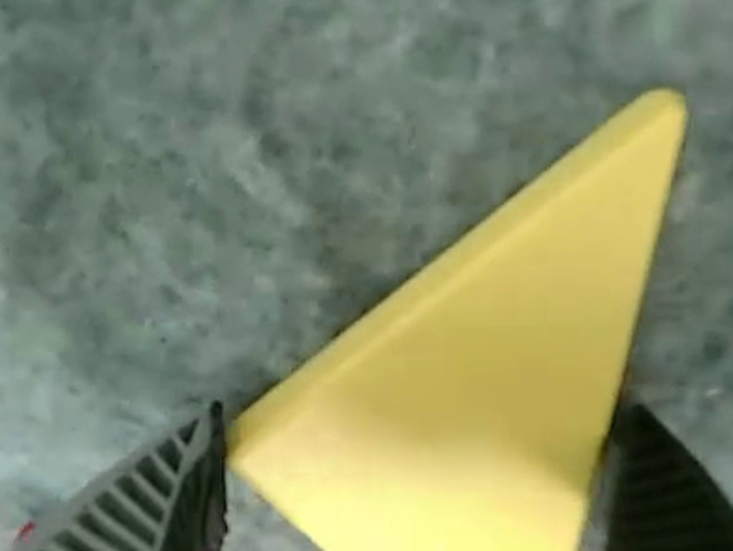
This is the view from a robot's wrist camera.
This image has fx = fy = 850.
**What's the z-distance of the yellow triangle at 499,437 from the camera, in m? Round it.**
The depth is 0.12 meters.

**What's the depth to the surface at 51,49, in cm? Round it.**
Its depth is about 10 centimeters.

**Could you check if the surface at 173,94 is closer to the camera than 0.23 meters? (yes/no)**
yes

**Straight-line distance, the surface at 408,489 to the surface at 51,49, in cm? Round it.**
Estimated: 8 centimeters.

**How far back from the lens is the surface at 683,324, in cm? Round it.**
12 centimeters.

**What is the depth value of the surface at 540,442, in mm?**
Maybe 120 millimeters.

